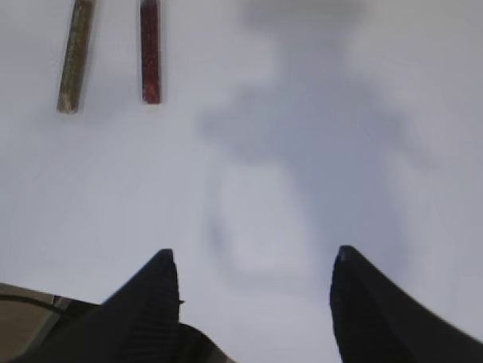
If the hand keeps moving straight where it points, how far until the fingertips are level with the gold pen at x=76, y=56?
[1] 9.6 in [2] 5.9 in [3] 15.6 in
[1] 9.6 in

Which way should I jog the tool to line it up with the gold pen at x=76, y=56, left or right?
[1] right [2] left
[2] left

